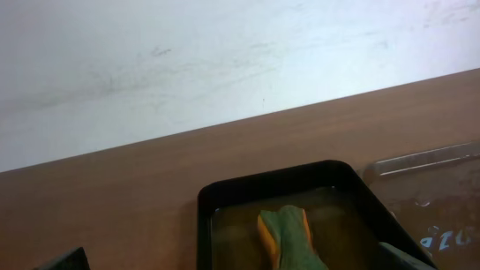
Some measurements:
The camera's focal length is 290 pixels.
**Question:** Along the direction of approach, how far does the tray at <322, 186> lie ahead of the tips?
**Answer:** Estimated 9.8in.

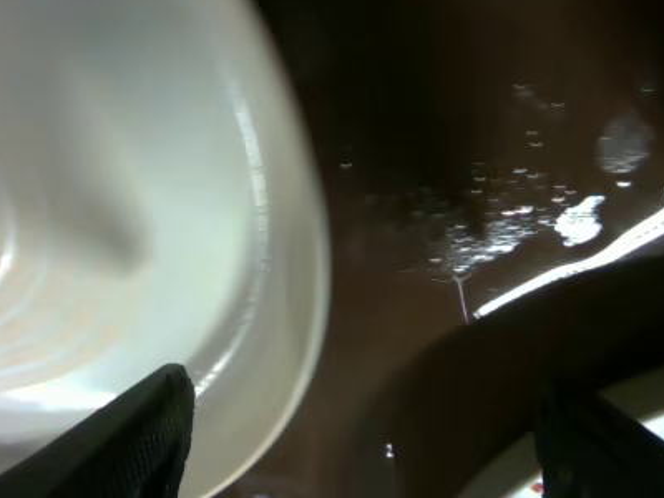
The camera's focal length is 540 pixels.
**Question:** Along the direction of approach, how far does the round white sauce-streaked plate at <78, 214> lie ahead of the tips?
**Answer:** Estimated 1.1in.

